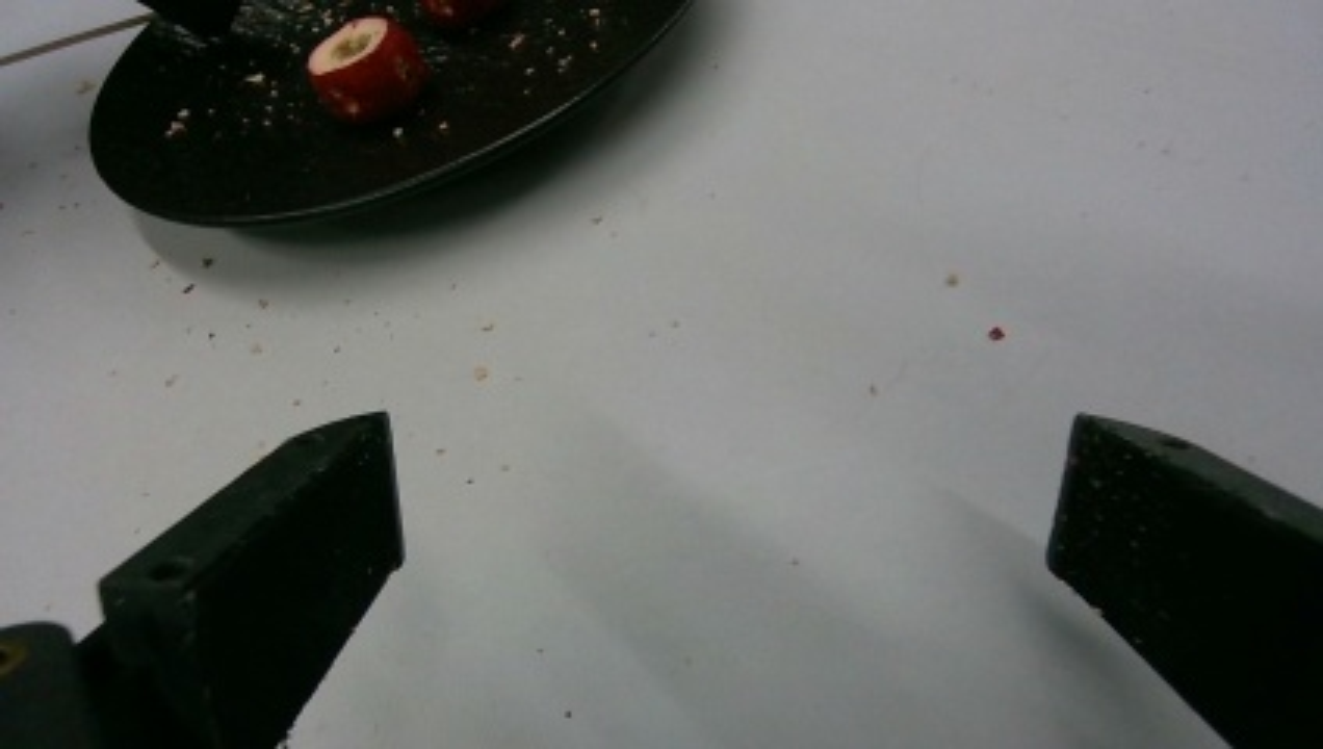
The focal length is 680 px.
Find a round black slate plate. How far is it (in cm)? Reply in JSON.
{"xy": [223, 151], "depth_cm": 20.3}
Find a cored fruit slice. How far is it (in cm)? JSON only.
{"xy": [369, 70], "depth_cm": 18.7}
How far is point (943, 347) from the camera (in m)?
0.132
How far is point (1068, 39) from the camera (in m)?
0.173
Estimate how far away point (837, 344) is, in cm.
13.8
